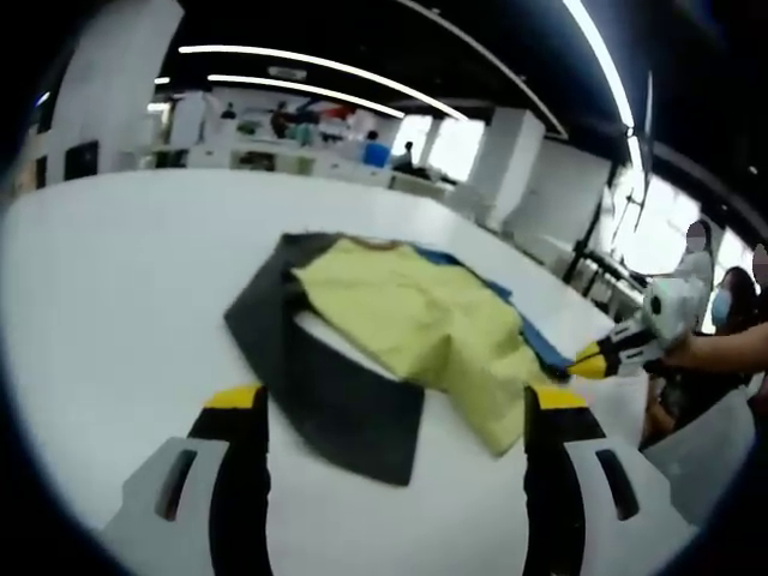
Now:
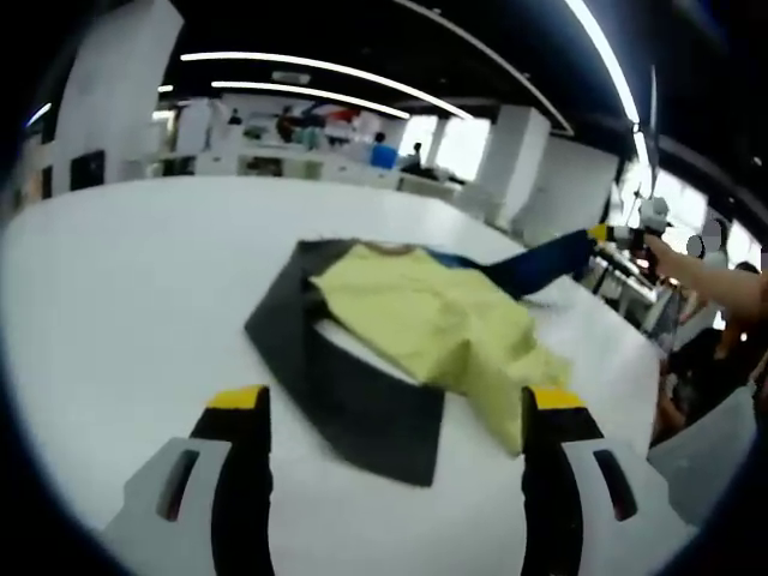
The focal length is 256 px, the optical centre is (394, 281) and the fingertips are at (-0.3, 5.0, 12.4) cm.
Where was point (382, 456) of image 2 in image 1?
[360, 454]
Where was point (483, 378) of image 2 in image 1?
[466, 376]
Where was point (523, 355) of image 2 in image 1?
[509, 354]
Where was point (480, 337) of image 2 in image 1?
[464, 334]
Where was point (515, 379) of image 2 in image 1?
[500, 378]
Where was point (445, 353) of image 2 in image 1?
[427, 349]
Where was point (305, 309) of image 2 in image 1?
[285, 300]
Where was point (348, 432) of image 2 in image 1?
[327, 430]
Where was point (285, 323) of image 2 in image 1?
[264, 315]
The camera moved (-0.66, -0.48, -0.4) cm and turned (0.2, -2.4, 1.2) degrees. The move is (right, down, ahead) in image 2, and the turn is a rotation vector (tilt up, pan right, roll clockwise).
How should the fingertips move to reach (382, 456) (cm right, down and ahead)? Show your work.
In image 1: (360, 454)
Lens distortion: too large to triangulate
Depth ≈ 13.9 cm
Right of the camera ≈ -0.7 cm
Down from the camera ≈ 11.5 cm
From the fingertips = (right, down, depth) − fingertips = (-0.7, 11.5, 13.9) − (-0.3, 5.0, 12.4) = (-0.4, 6.5, 1.5) cm
Would the fingertips close on that exact spot? no
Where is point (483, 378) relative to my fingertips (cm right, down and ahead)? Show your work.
In image 1: (466, 376)
Lens distortion: small
With the camera's turn undone = (466, 376) rotated by (-0.2, 2.4, -1.2) degrees = (480, 377)
Disparity in x = 480 − 483 = -3 px, too small to triangulate
Depth ≈ 19.2 cm
Right of the camera ≈ 7.4 cm
Down from the camera ≈ 8.0 cm
From the fingertips = (right, down, depth) − fingertips = (7.4, 8.0, 19.2) − (-0.3, 5.0, 12.4) = (7.7, 3.0, 6.8) cm
Would the fingertips close on that exact spot? no
